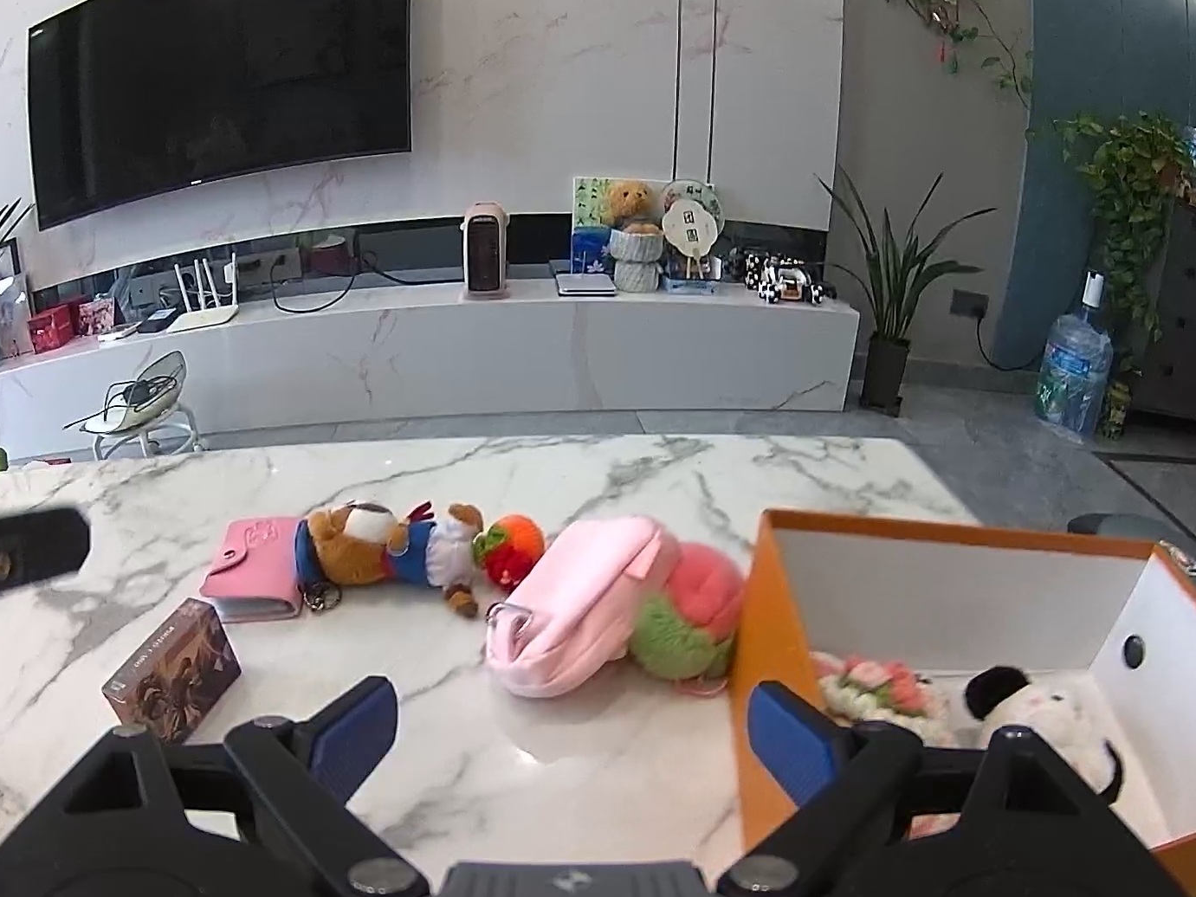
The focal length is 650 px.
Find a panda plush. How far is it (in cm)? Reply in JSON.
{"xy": [1044, 713], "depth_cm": 25.8}
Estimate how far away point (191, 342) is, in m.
1.47
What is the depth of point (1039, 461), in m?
1.61
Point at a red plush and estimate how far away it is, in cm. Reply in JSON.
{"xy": [513, 547], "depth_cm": 44.4}
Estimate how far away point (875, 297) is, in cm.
164.8
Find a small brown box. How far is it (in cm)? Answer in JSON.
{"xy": [171, 669], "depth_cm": 31.4}
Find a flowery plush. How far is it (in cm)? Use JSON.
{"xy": [882, 682], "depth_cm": 26.6}
